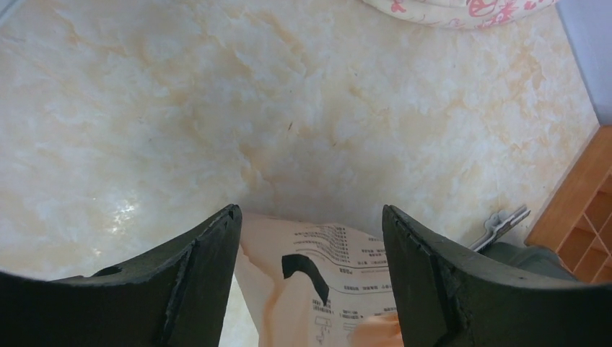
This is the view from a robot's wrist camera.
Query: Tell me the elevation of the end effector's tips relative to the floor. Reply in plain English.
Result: The tool tip's height over the floor is 6.8 in.
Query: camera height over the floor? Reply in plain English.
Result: The lens's height over the floor is 11.8 in.
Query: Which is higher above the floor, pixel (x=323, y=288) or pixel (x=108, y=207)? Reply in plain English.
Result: The one that's higher is pixel (x=323, y=288).
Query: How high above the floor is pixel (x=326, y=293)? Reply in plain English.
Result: Pixel (x=326, y=293) is 4.5 in above the floor.
